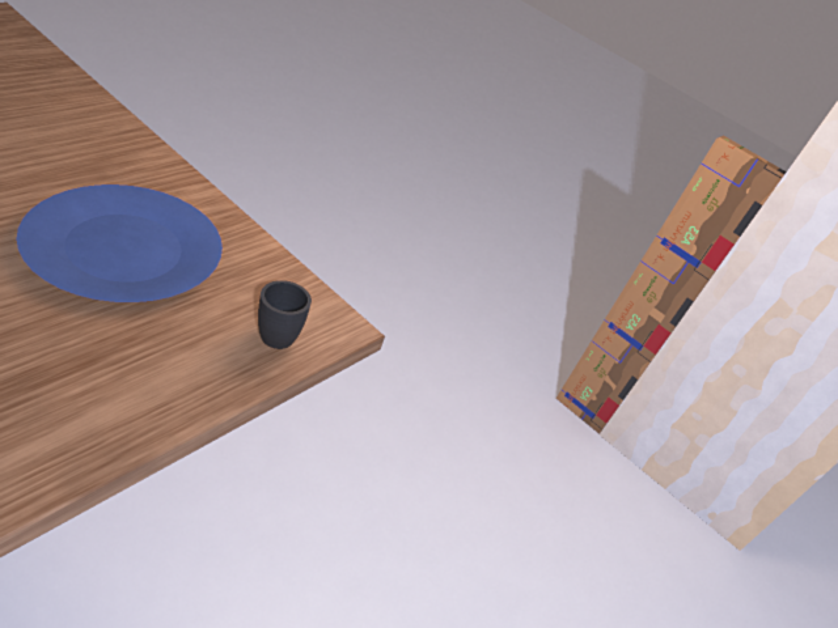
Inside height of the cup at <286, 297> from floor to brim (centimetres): 5.9
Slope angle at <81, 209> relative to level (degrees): 17
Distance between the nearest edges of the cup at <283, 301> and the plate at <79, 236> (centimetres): 9.0
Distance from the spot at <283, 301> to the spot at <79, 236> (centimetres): 28.3
